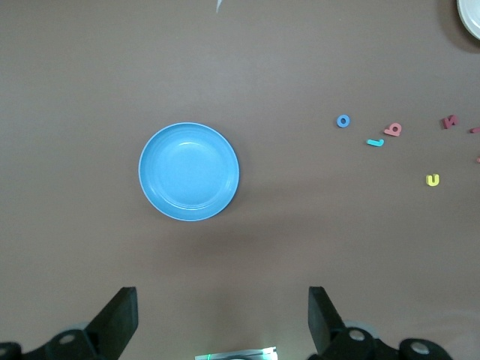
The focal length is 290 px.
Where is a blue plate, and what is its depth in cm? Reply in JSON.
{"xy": [189, 172], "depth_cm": 58.9}
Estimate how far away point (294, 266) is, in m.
0.643
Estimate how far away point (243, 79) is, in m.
0.564
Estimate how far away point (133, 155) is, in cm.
58.6
